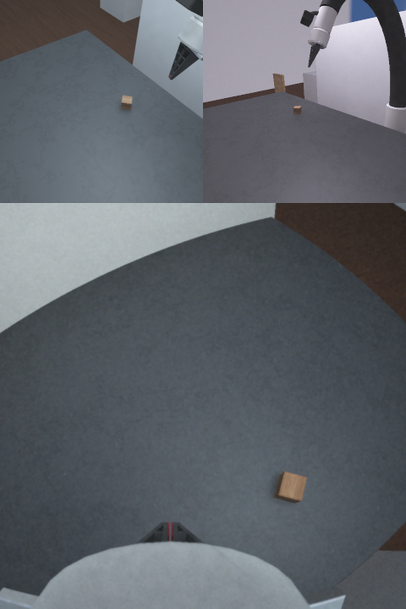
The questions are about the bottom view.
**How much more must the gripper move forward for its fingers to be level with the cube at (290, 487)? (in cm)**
The cube at (290, 487) is 17.4 cm ahead.

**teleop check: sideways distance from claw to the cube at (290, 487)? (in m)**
0.149 m right to line up with the cube at (290, 487).

